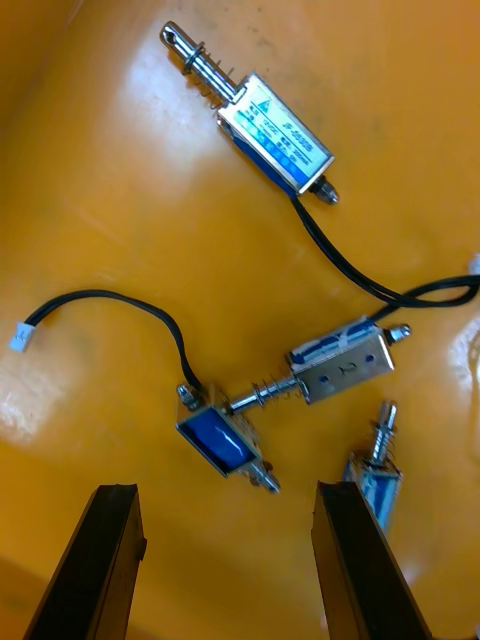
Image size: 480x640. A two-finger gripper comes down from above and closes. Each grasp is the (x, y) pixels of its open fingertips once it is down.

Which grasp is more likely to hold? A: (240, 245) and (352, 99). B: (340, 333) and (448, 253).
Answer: A

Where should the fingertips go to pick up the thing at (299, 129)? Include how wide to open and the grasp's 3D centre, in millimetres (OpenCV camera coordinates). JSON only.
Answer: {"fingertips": [[261, 244], [364, 143]], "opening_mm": 41, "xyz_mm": [24, -33, 114]}

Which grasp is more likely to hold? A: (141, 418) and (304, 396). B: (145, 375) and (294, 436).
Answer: B

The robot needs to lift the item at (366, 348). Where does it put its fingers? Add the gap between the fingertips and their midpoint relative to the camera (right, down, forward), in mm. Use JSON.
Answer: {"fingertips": [[162, 410], [421, 343]], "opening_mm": 90, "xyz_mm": [20, 23, 132]}

